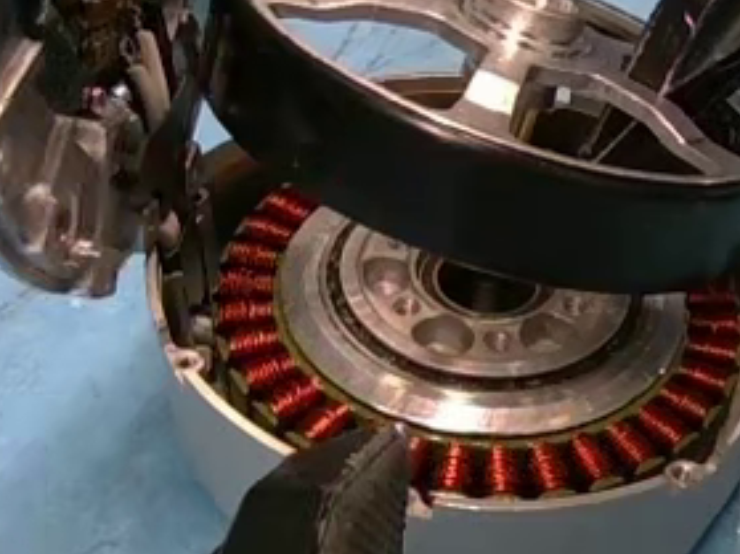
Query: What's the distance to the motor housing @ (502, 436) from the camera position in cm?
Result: The motor housing @ (502, 436) is at a depth of 12.8 centimetres.
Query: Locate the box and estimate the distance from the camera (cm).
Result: I can't tell, because I don't see any box.
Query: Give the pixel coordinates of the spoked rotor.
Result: (502, 112)
